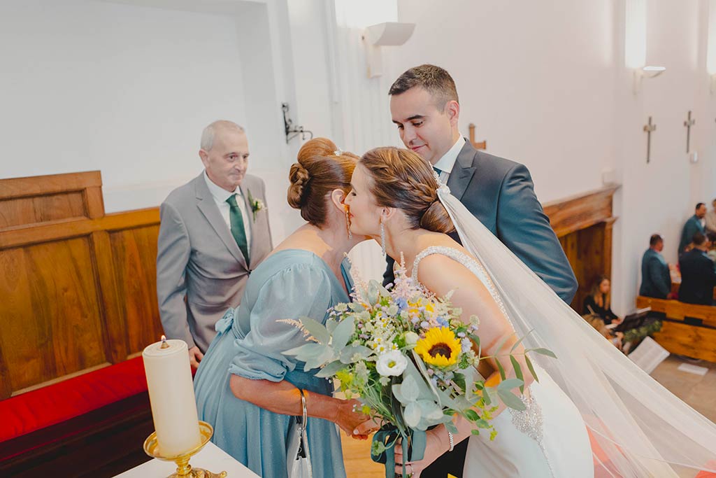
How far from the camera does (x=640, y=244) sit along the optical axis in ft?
23.7

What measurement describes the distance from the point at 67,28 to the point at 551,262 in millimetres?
2626

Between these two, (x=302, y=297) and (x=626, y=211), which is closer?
(x=302, y=297)

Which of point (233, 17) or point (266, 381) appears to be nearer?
point (266, 381)

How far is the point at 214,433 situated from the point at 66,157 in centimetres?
185

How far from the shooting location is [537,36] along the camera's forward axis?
498cm

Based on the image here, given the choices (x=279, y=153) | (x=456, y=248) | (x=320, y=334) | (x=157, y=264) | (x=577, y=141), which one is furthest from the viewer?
(x=577, y=141)

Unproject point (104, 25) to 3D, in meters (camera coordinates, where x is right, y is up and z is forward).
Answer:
(-1.37, 1.15, 2.96)

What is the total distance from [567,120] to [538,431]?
466 centimetres

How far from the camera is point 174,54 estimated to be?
10.6 feet

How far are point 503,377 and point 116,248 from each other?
2423 mm

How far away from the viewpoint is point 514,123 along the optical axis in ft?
15.9

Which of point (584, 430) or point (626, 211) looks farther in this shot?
point (626, 211)

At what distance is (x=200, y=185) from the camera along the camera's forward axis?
2775mm

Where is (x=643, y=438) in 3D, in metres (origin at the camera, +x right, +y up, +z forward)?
(0.90, -0.63, 1.73)

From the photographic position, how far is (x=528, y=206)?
84.9 inches

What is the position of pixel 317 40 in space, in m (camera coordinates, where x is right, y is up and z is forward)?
(-0.25, 1.21, 3.36)

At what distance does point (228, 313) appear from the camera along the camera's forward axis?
1954 millimetres

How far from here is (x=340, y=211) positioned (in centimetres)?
172

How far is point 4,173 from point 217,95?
1.28 m

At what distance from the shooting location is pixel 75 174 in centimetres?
273

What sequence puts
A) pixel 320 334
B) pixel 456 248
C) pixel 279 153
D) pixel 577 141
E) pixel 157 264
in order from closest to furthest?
pixel 320 334
pixel 456 248
pixel 157 264
pixel 279 153
pixel 577 141

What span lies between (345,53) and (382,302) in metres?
2.46
